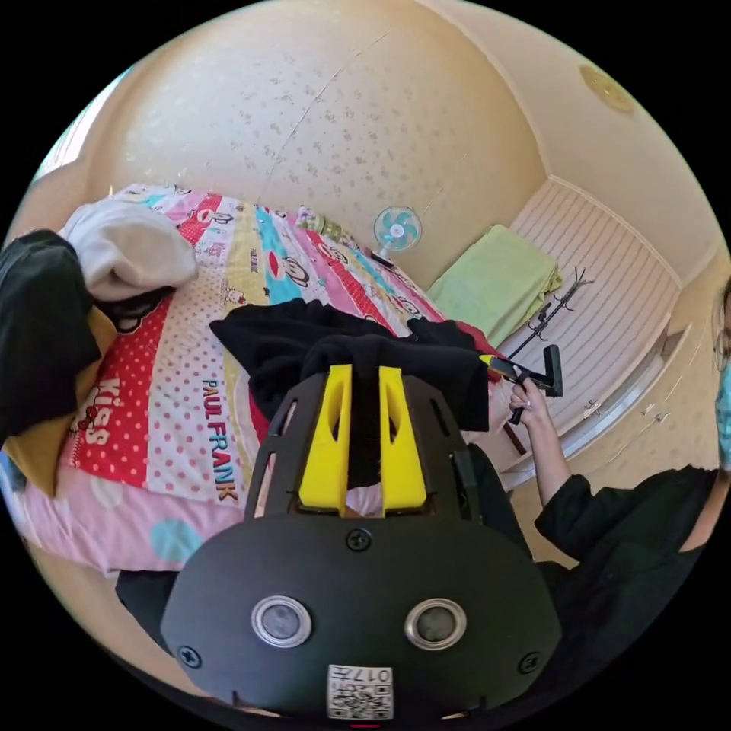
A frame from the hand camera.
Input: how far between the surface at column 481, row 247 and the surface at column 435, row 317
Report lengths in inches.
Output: I'd say 76.7 in.
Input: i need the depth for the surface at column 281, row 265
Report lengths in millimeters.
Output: About 764 mm from the camera.
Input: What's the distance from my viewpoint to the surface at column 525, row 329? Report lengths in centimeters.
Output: The surface at column 525, row 329 sits about 237.8 cm away.
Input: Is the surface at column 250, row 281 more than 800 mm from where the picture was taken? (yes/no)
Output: No.
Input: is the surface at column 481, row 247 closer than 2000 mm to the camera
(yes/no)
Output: No.
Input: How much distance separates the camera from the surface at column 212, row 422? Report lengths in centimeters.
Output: Its depth is about 27.0 cm.
